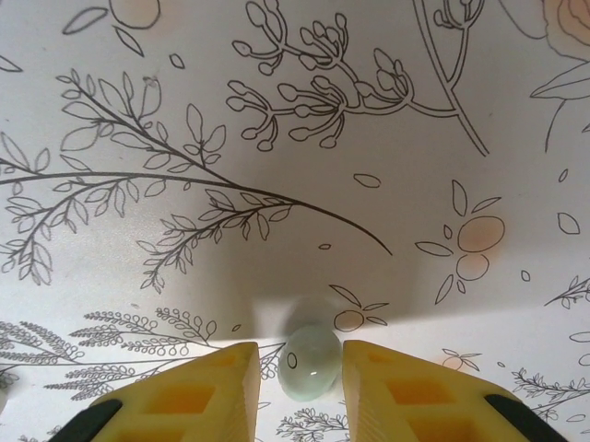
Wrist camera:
Q: Determine the additional camera distance of the spot at (305, 414) over the spot at (426, 225). [cm] Use a full sentence.
A: From the camera, the spot at (305, 414) is more distant than the spot at (426, 225) by 2.6 centimeters.
Q: Distance of the spot at (228, 177) from the lens? [cm] Use a full sentence.
A: From the viewpoint of this photo, the spot at (228, 177) is 8.2 centimeters away.
Q: Work out how far the spot at (479, 145) is from the camera's viewpoint. [cm] Use a full sentence.
A: Looking through the camera, the spot at (479, 145) is about 8.4 centimeters away.
Q: Camera distance of the spot at (453, 87)? [cm] Tell me briefly.
A: The spot at (453, 87) sits 7.8 centimeters from the camera.
Q: What's the depth to the spot at (371, 213)? [cm] Use a full sentence.
A: The distance from the camera to the spot at (371, 213) is 8.9 centimeters.
